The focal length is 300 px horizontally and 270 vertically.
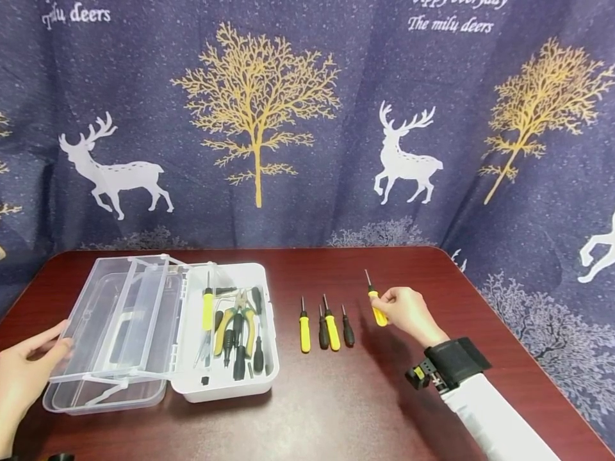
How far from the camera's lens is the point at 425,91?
1.962 feet

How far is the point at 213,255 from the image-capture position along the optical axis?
743 mm

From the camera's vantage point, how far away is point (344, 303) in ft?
2.155

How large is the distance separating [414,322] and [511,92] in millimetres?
563

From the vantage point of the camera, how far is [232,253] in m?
0.765

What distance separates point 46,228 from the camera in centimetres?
61.7

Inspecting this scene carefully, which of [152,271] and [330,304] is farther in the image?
[330,304]

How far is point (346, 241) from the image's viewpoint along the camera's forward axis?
81.8 centimetres

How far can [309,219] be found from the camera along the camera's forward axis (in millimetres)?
739

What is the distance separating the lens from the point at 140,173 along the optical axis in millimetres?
595

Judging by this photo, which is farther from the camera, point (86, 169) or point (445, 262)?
point (445, 262)

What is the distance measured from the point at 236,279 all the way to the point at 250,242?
14.6 cm

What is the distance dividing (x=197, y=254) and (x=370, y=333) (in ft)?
1.495

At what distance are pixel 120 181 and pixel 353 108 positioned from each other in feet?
1.591

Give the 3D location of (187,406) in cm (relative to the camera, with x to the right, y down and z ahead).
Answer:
(-18.7, 30.4, 45.4)

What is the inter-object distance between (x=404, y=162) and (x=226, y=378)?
1.971ft

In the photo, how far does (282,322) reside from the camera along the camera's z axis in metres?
0.594

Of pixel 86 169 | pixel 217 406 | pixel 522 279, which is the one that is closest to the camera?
pixel 217 406

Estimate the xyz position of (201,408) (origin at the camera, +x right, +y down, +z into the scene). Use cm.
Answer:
(-16.5, 30.9, 45.7)

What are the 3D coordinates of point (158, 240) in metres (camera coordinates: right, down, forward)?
(-0.364, 0.026, 0.713)

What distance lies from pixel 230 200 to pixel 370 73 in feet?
1.297

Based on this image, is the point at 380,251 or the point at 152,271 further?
the point at 380,251

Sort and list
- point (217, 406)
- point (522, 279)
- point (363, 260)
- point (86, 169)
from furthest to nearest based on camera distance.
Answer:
point (363, 260)
point (522, 279)
point (86, 169)
point (217, 406)
